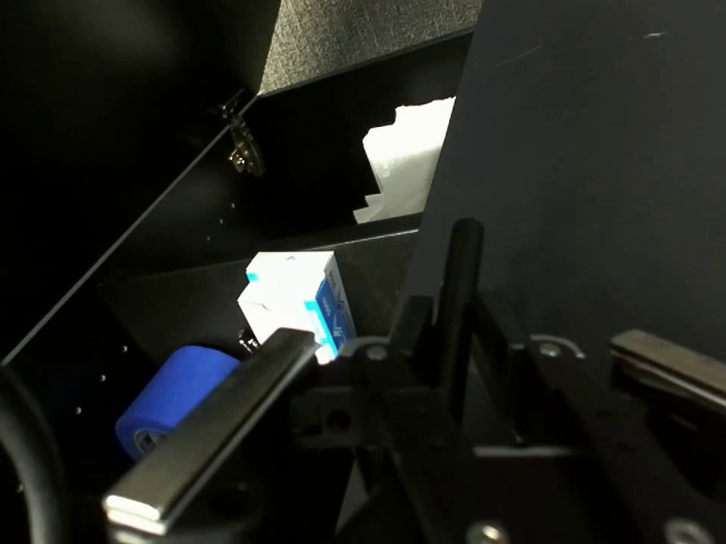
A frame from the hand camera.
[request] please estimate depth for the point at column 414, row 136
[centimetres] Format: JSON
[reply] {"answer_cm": 70.9}
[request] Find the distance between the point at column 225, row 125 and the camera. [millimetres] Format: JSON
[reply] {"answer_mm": 664}
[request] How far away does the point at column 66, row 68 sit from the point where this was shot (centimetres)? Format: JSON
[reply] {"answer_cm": 38.0}
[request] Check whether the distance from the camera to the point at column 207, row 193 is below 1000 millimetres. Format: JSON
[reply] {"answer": true}
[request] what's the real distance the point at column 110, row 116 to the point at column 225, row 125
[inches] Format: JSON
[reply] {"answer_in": 8.8}
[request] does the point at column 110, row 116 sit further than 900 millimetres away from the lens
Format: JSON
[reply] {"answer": false}
